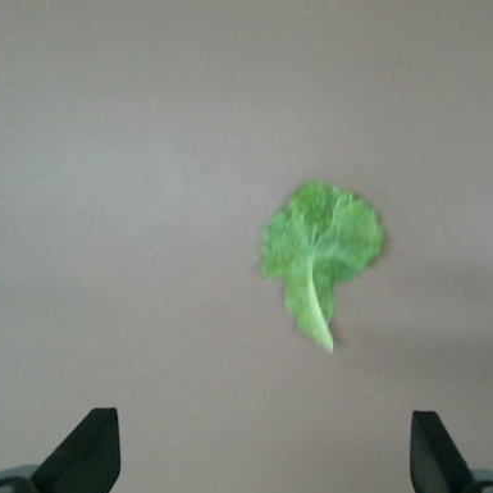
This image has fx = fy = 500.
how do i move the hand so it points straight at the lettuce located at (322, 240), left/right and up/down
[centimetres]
right by 4 centimeters and up by 4 centimeters
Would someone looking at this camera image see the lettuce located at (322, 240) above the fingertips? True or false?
true
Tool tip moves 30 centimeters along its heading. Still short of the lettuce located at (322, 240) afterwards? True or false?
true
